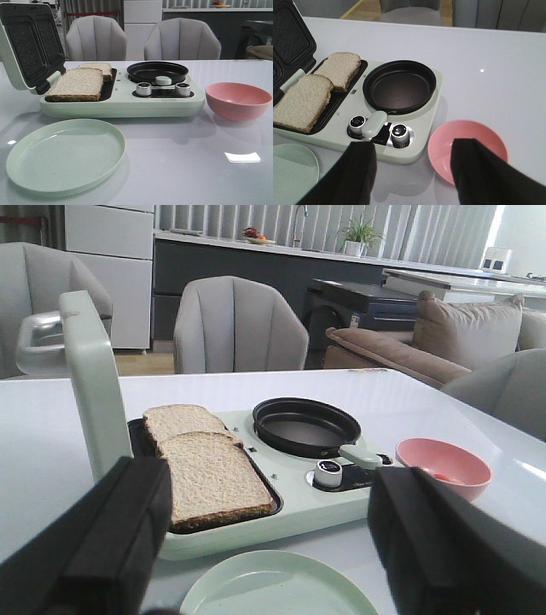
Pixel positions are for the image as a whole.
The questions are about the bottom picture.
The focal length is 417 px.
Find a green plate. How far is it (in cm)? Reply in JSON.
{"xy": [273, 589], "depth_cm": 42.1}
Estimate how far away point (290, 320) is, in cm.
149.4
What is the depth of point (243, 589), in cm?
41.5
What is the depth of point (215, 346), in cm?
147.4
